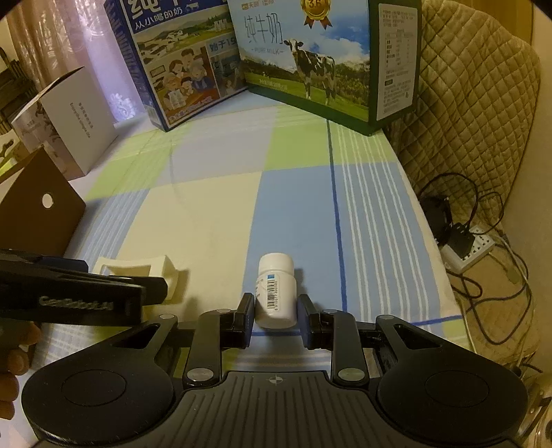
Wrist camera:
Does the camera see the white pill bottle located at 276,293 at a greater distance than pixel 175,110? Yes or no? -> no
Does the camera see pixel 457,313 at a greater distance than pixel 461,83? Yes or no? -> no
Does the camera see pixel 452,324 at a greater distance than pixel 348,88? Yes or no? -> no
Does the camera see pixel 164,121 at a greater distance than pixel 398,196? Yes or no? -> yes
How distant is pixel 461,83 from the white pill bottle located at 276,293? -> That's roughly 0.511 m.
